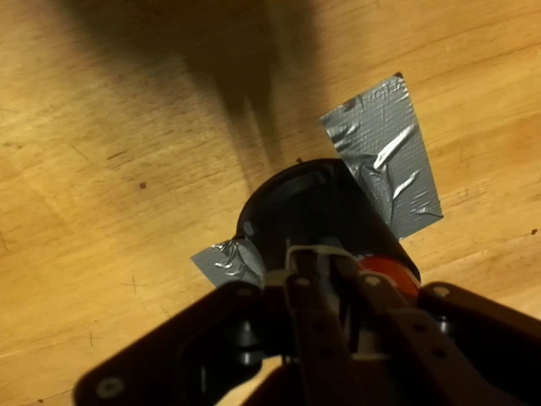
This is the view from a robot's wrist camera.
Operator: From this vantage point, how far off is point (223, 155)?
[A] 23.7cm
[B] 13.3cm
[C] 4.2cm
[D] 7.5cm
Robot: A
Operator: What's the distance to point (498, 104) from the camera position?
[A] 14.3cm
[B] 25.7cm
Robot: B
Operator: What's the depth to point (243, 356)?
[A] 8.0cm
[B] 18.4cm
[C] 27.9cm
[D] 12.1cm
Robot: D
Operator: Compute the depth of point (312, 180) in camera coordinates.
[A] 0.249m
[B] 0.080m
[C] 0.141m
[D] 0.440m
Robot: A
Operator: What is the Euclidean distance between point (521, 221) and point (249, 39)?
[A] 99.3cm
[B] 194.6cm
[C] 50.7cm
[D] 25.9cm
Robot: D
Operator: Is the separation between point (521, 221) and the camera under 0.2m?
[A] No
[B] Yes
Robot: A
